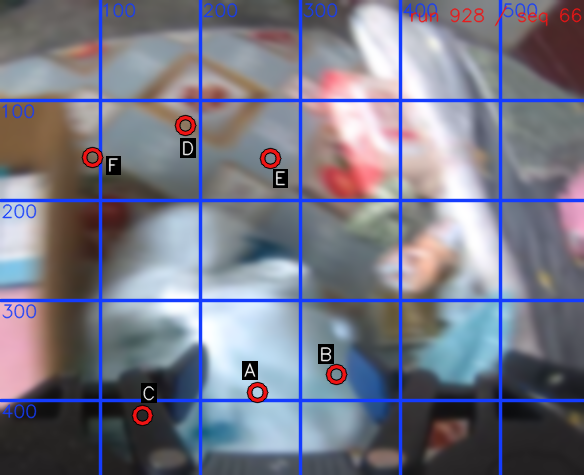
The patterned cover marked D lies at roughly 40.4 cm from the camera.
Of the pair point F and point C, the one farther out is point F.
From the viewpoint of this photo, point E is 42.3 cm away.
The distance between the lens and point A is 21.3 cm.
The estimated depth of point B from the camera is 23.8 cm.
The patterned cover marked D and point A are 31.2 cm apart.
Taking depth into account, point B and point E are 26.7 cm apart.
